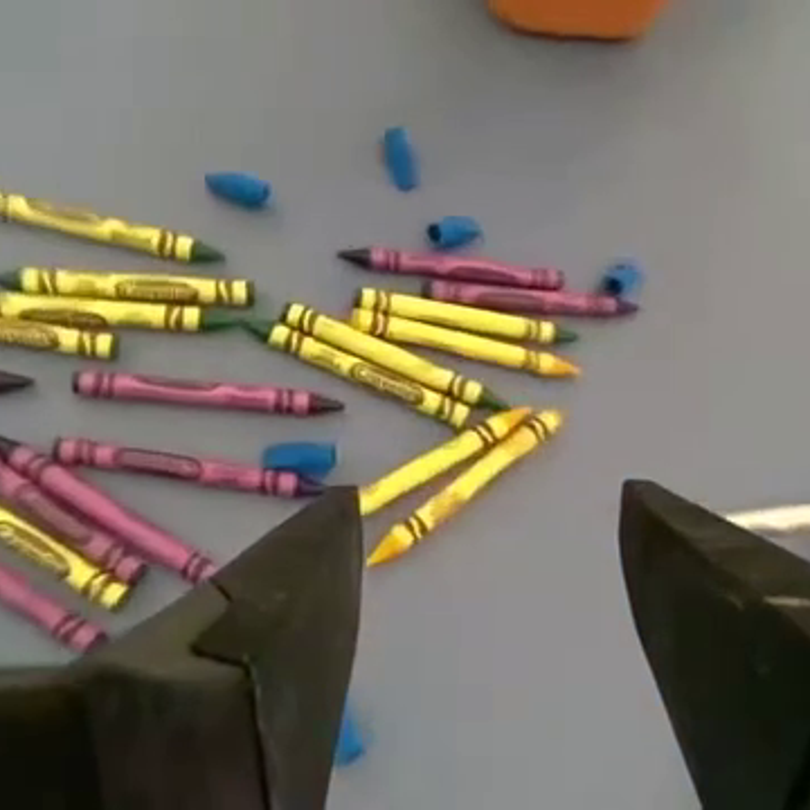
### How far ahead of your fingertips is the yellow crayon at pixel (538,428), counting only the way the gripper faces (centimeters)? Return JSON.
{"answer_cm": 15.9}

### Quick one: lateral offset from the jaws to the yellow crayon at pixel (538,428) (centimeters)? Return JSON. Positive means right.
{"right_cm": 3.2}

